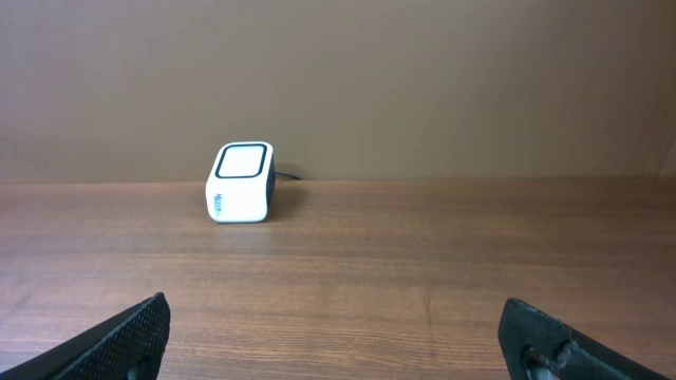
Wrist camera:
The white barcode scanner sits 424mm from the gripper's fingertips.
